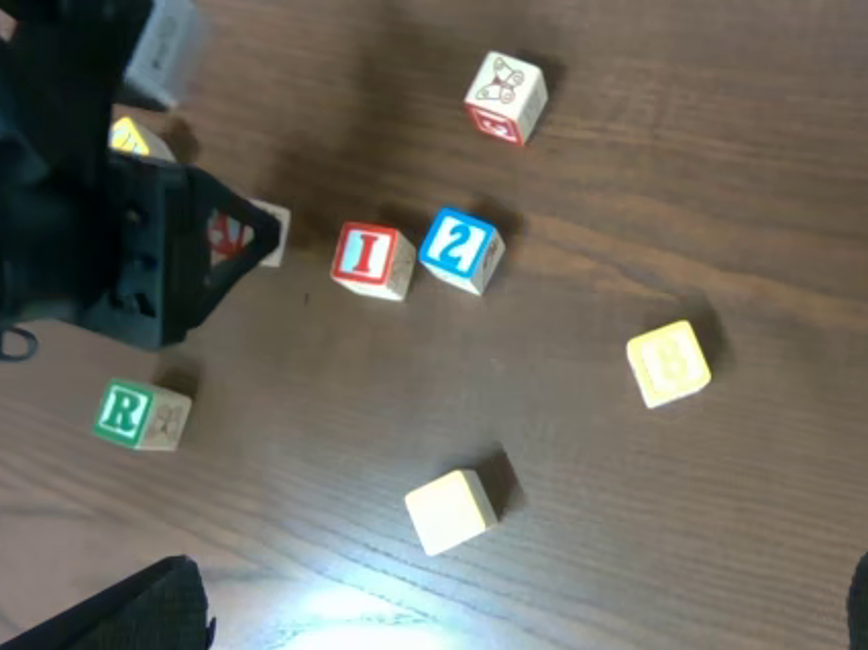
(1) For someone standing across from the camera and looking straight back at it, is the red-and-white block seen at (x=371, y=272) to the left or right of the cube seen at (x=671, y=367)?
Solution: right
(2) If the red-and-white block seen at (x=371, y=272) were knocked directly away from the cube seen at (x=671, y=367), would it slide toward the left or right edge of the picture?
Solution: left
